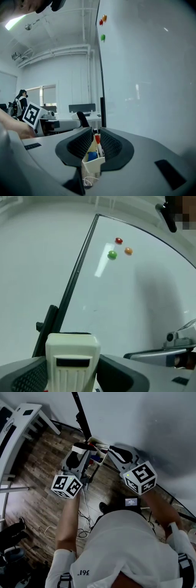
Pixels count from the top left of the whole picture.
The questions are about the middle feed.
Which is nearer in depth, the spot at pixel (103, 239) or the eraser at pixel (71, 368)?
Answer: Closer: the eraser at pixel (71, 368)
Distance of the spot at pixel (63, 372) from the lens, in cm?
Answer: 6.0 cm.
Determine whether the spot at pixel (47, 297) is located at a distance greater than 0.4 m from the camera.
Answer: nope
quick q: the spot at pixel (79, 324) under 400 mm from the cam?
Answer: yep
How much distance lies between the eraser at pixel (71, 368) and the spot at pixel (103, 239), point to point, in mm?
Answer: Close to 416 mm.
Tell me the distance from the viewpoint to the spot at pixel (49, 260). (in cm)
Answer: Its depth is about 25.7 cm.
